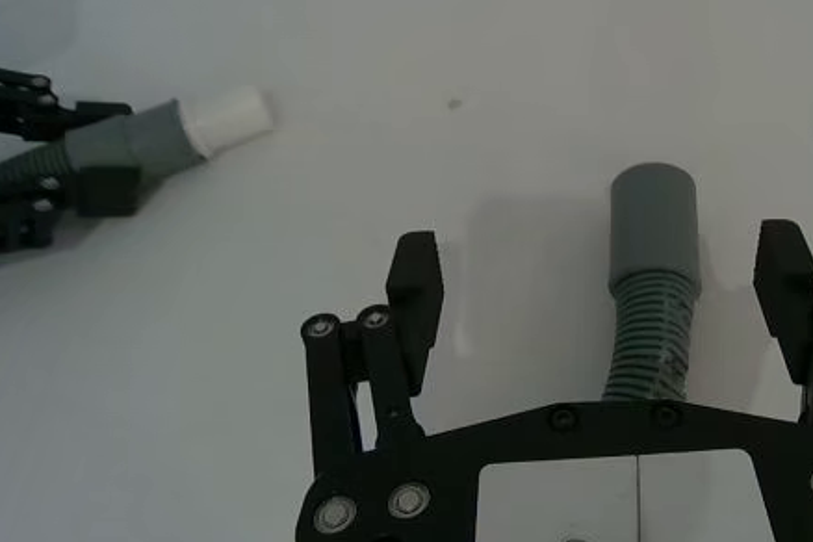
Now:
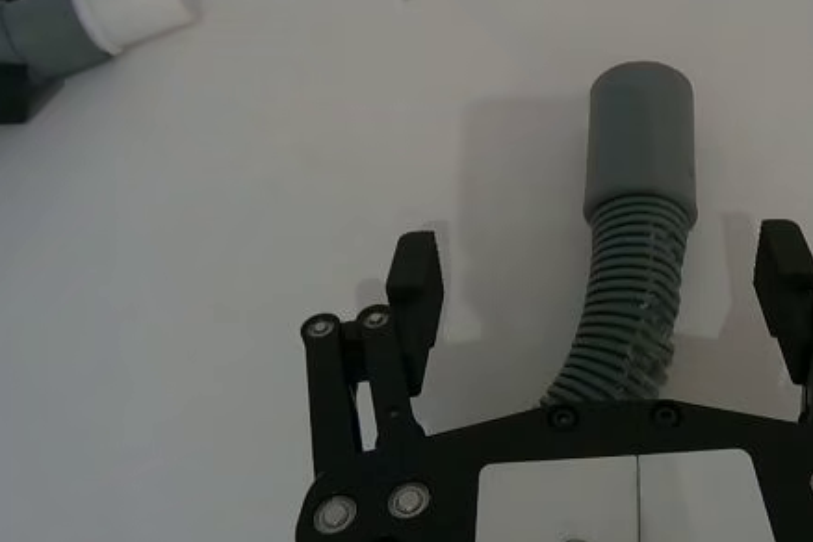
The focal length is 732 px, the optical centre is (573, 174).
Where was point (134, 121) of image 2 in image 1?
[221, 214]
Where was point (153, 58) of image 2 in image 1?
[237, 160]
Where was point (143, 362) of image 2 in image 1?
[232, 420]
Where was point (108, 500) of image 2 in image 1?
[203, 538]
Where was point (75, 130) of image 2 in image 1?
[171, 221]
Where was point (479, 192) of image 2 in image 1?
[517, 274]
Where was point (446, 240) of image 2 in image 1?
[489, 315]
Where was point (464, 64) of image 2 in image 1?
[502, 165]
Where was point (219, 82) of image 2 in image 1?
[294, 181]
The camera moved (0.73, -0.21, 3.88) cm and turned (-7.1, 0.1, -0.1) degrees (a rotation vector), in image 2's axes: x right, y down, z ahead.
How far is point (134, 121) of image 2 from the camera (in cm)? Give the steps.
In image 1: (221, 214)
Lens distortion: small
Without the rotation = (221, 214) rotated by (7.1, -0.1, 0.1) degrees = (219, 123)
Shift in x = 219 − 134 = 85 px
Pixels from centre = 219 − 573 = -354 px
Depth = (focal length × move right − pixels from centre × move ahead) / shift = (732 × 0.73 − (-354) × 3.88) / 85 = (534.36 − (-1373.52)) / 85 = 1907.88 / 85 = 22.4 cm
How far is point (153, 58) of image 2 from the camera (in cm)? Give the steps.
In image 1: (237, 160)
Lens distortion: small
Without the rotation = (237, 160) rotated by (7.1, -0.1, 0.1) degrees = (232, 68)
Shift in x = 232 − 153 = 79 px
Pixels from centre = 232 − 573 = -341 px
Depth = (focal length × move right − pixels from centre × move ahead) / shift = (732 × 0.73 − (-341) × 3.88) / 79 = (534.36 − (-1323.08)) / 79 = 1857.44 / 79 = 23.5 cm
